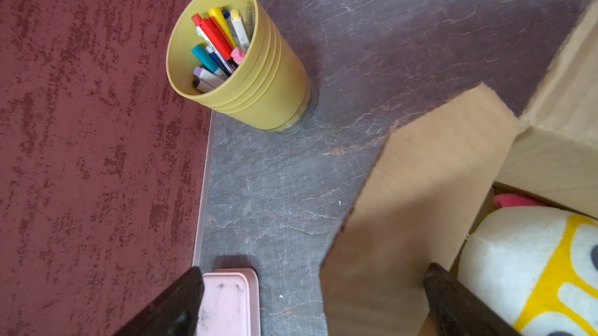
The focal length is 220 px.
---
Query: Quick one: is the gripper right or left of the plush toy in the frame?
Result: Left.
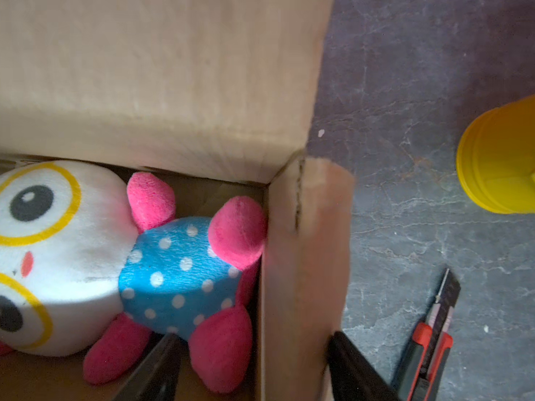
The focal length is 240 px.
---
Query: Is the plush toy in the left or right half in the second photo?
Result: Left.
